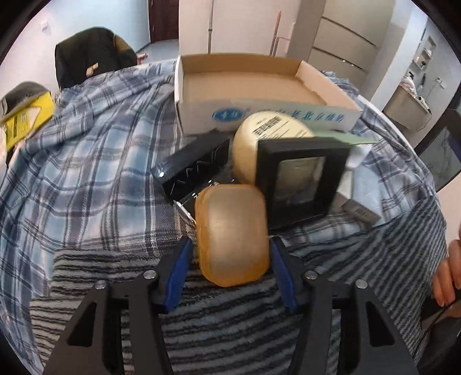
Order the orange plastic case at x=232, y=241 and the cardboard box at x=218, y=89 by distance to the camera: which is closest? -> the orange plastic case
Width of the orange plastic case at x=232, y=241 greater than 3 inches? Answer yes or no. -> no
